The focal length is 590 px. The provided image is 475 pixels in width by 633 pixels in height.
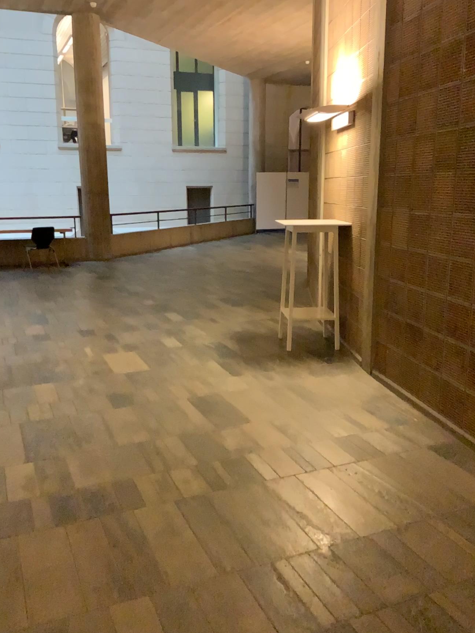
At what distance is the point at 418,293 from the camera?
393 cm

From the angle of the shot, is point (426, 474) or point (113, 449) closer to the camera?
point (426, 474)

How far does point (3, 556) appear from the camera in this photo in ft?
7.93

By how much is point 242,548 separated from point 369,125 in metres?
3.32

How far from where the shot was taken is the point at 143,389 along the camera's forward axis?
4.39 metres

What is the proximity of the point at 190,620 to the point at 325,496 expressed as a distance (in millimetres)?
1030

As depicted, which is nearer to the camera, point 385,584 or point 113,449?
point 385,584

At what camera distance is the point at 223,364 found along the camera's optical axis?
16.3 feet

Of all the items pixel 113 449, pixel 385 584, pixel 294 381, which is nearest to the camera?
pixel 385 584

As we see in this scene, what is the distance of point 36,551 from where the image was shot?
245 cm

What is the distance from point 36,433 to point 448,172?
2.95 m

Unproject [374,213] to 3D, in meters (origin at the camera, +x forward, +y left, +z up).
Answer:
(4.54, -1.06, 0.80)

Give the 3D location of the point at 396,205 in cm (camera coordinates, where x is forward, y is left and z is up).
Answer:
(417, -113, 79)

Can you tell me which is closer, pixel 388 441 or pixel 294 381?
pixel 388 441

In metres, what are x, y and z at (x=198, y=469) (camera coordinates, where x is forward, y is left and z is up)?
(3.17, 0.21, -0.82)

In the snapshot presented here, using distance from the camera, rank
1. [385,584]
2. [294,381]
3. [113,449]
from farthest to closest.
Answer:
[294,381] → [113,449] → [385,584]

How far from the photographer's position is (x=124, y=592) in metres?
2.21

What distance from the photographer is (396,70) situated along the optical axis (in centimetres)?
403

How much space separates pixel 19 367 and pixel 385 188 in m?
3.27

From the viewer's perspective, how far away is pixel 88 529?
8.55 feet

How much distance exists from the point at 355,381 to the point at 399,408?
2.01ft

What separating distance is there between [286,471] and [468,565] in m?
1.03

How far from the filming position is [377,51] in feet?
13.9
